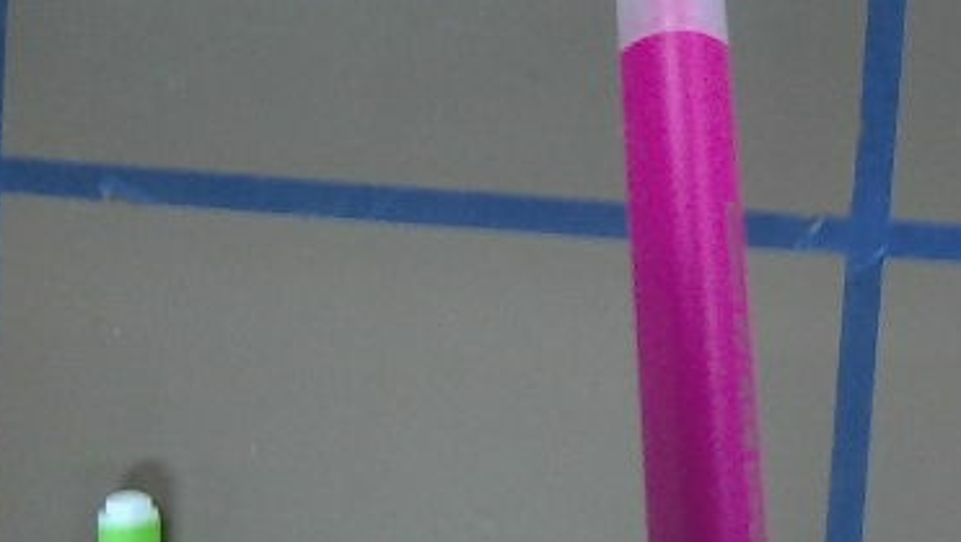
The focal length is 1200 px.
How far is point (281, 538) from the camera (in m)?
0.329
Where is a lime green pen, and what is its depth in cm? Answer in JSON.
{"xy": [133, 530], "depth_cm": 31.7}
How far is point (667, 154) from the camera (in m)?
0.160
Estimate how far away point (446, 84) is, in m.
0.321
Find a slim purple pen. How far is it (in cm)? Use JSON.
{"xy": [703, 457], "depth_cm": 15.0}
